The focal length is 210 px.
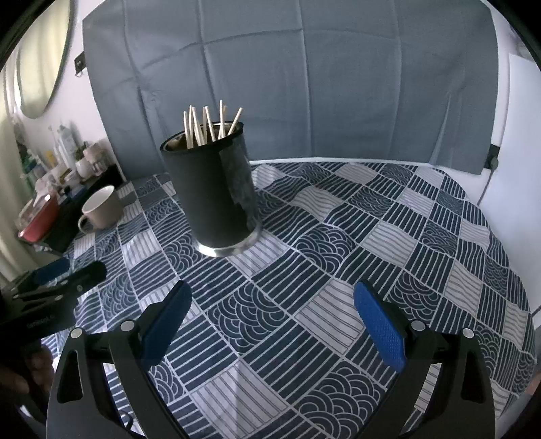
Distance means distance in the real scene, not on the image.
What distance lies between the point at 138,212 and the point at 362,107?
0.562 metres

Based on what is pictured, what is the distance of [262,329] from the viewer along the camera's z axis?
215 millimetres

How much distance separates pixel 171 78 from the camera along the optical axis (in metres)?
0.355

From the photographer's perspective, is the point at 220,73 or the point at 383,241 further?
the point at 220,73

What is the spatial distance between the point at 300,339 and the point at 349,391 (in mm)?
83

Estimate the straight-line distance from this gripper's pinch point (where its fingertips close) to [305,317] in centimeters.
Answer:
12.0

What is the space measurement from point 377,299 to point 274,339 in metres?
0.155

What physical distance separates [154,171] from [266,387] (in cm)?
60.1

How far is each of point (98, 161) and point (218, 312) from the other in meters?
0.608

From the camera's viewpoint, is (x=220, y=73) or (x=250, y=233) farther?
(x=220, y=73)

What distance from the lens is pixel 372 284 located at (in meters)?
0.237

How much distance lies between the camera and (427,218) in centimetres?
30.9

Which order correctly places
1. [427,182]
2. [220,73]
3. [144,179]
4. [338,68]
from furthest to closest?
[144,179], [427,182], [220,73], [338,68]

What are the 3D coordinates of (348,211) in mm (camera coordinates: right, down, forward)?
(138, -23, 343)

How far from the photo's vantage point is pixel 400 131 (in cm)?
39.4

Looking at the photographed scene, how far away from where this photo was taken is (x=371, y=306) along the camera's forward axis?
0.287ft

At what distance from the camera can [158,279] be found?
0.276m

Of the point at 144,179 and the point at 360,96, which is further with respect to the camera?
the point at 144,179

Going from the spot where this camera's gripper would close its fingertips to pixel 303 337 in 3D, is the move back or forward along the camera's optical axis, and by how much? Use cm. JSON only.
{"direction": "forward", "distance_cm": 7.2}

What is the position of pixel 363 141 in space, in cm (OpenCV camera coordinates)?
(22.5, -19.9, 43.3)

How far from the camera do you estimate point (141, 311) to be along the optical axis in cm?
23.6

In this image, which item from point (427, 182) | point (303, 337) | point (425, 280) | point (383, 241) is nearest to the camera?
point (303, 337)

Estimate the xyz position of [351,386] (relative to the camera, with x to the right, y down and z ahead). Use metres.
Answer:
(0.083, 0.163, 0.151)

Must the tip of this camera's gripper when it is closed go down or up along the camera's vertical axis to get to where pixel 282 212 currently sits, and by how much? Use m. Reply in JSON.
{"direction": "up", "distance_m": 0.058}

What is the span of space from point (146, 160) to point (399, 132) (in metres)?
0.685

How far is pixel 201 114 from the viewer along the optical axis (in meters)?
0.420

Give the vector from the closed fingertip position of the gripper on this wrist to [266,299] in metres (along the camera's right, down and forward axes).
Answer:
(-0.004, 0.054, 0.114)
